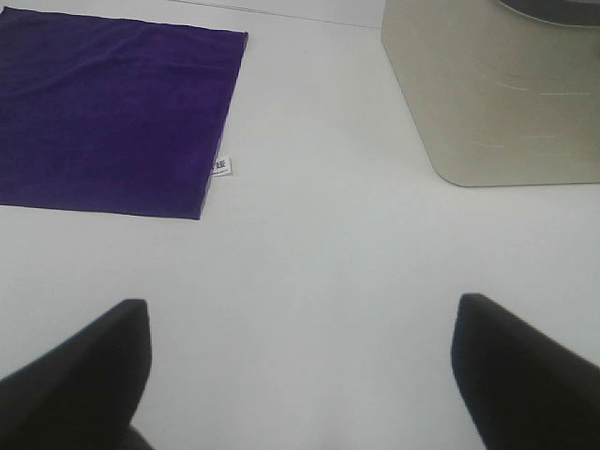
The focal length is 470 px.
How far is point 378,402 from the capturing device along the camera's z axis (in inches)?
13.35

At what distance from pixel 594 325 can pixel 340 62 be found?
409 mm

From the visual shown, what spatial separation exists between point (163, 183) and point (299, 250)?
15.2 cm

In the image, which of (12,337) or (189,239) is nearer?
(12,337)

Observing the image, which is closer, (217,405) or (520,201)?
(217,405)

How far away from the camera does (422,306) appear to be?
39.1 cm

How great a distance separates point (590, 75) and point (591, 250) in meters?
0.165

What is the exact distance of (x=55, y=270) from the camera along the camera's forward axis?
38.9 cm

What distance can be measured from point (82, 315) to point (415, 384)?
0.258 metres

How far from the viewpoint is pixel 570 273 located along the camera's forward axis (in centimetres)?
42.3

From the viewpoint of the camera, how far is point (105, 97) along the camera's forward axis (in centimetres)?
53.0

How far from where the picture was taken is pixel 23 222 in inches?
16.41

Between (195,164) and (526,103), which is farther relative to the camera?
(195,164)

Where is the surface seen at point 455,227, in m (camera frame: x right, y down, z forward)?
(0.147, 0.018, 0.447)

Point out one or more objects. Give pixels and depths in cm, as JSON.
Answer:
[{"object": "tag", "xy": [222, 168], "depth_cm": 47.5}]

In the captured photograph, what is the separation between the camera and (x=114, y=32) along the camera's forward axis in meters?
0.610

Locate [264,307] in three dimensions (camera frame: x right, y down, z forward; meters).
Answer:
(-0.029, 0.080, 0.380)

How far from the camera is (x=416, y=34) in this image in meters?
0.505
